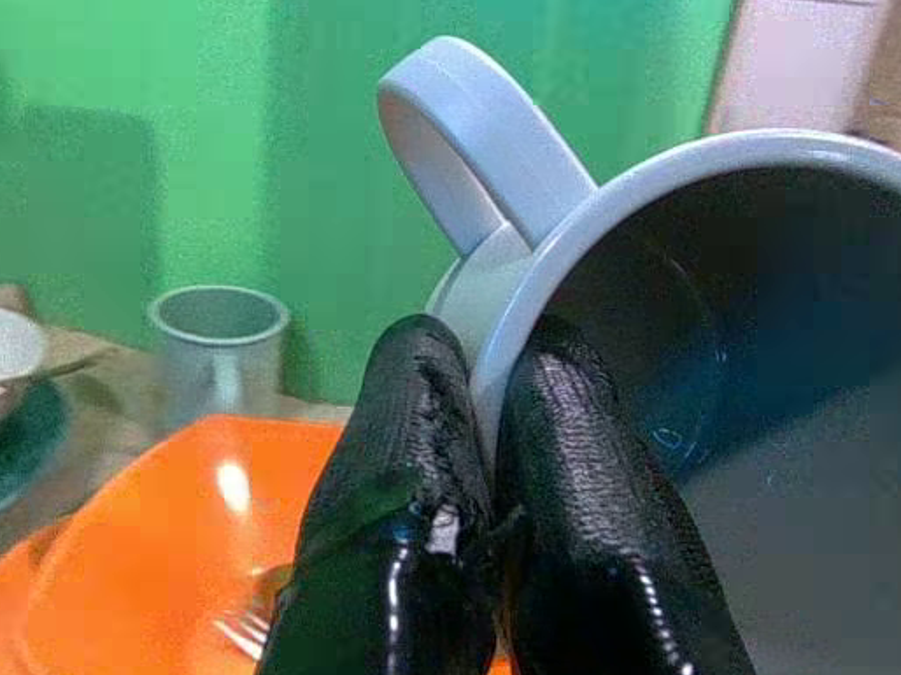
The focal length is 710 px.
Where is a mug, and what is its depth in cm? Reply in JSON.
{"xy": [204, 363], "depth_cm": 40.2}
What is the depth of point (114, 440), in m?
0.421
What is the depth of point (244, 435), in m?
0.327
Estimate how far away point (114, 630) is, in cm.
25.0
